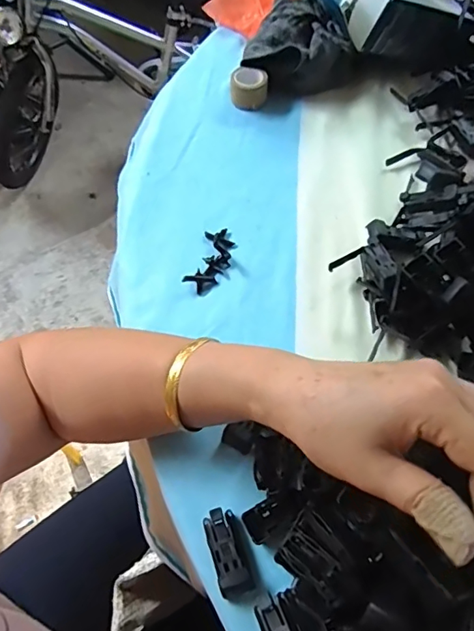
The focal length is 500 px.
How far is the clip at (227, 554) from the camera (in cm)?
30.2
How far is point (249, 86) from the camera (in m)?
0.488
